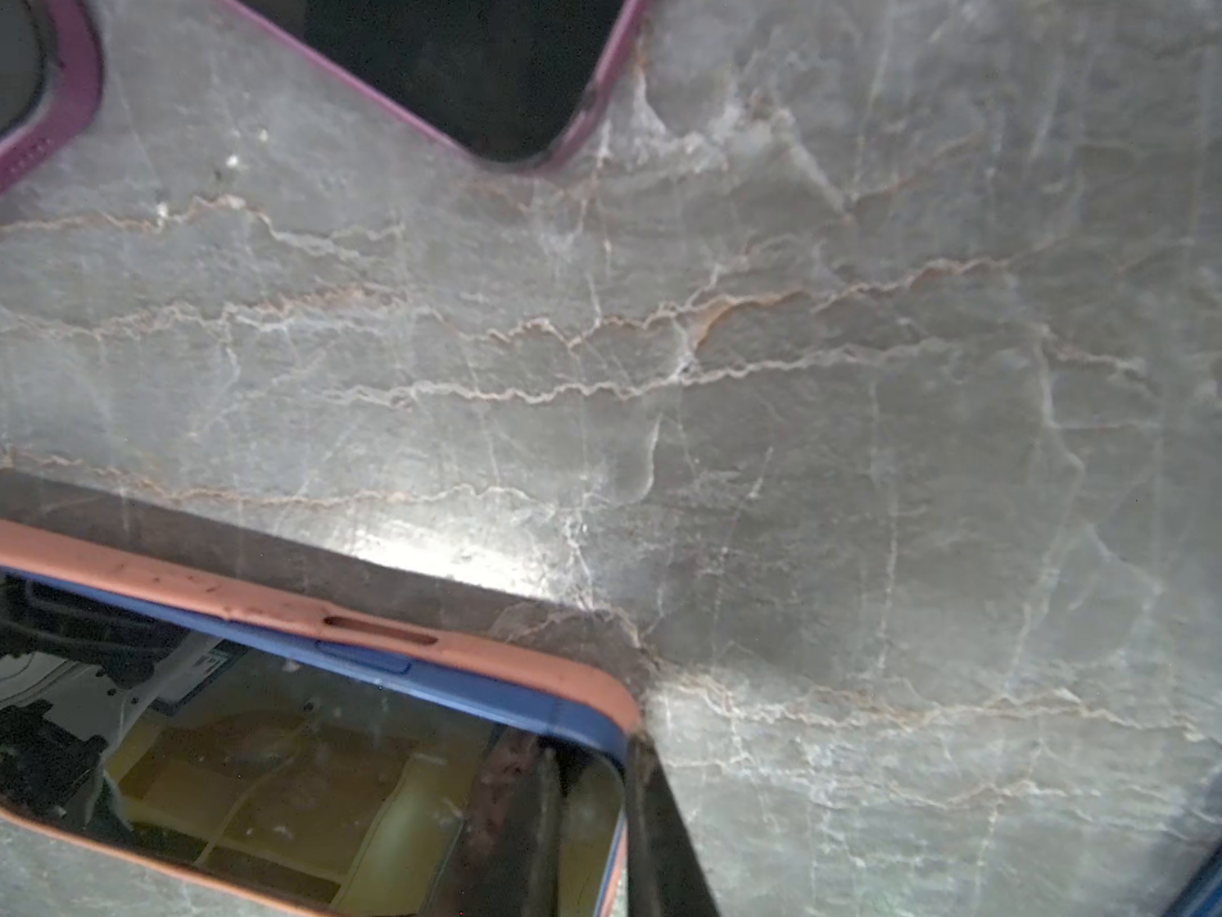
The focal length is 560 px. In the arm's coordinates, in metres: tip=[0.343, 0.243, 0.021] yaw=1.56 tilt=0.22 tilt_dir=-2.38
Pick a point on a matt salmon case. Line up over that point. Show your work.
Matt salmon case: pixel (165, 578)
Where the gripper would land: (585, 770)
Gap right in the image: about -0.082 m
Gap up in the image: about 0.025 m
Image right, in the arm's axes = (cos(yaw), sin(yaw)) = (cos(1.56), sin(1.56)) = (0.011, 1.000)
Image up, in the arm's axes = (-sin(yaw), cos(yaw)) = (-1.000, 0.011)
Move = gap right * image right + gap up * image up = -0.082 * (0.011, 1.000) + 0.025 * (-1.000, 0.011) = (-0.026, -0.082) m
Goal = tip + move = (0.343, 0.243) + (-0.026, -0.082) = (0.317, 0.161) m
Length of the move = sqrt((-0.026)^2 + (-0.082)^2) = 0.086 m
Lined up to begin with (within 0.02 m)? 0.086 >= 0.02, so no
